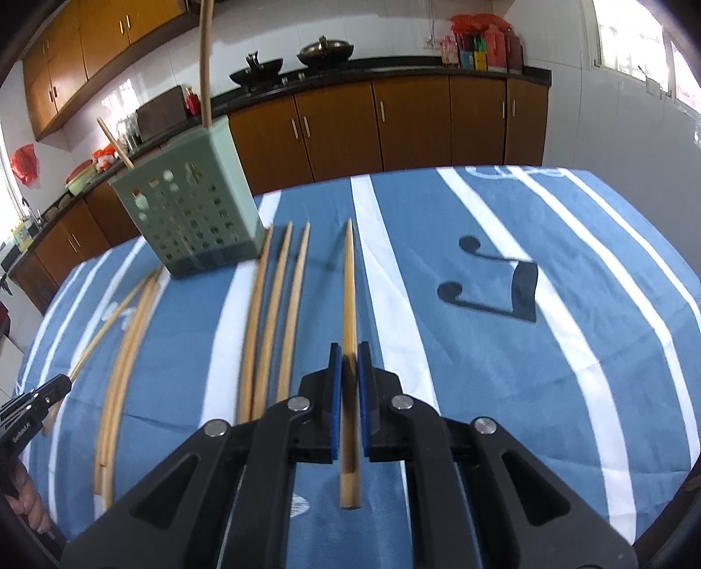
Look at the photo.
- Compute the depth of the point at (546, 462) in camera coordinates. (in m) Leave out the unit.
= 0.099
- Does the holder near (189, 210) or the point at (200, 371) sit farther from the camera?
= holder near (189, 210)
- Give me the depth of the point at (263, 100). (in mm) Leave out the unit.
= 1017
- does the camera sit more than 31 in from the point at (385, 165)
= yes
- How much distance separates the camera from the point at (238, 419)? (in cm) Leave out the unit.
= 15.3
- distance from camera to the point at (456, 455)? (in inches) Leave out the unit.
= 2.4
